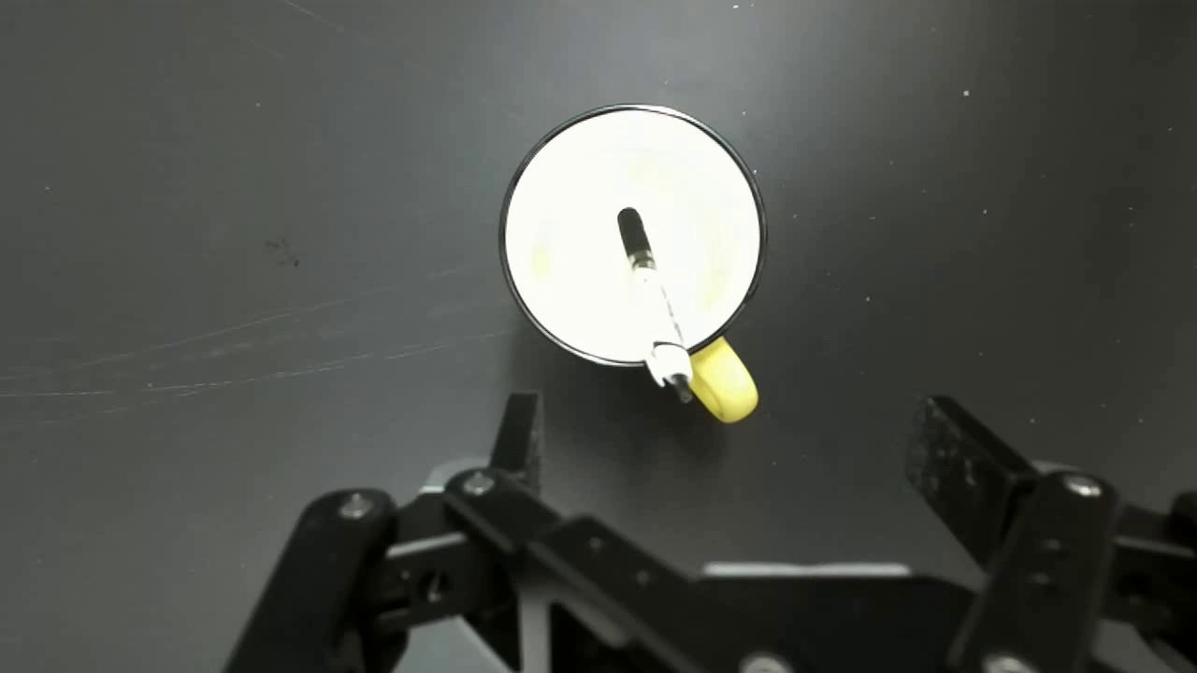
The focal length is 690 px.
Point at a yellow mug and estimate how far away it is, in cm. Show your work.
Position in the image: (638, 157)
Edges: (601, 364), (709, 128)
Size in pixels = √((709 - 601)² + (364 - 128)²) = 260 px
Real size ≈ 9.3 cm
Distance from the camera = focal length × real size / size in pixels = 690 × 9.3 / 260 = 24.7 cm
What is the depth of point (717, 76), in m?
0.338
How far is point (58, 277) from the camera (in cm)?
33.1
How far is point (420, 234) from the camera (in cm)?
33.1
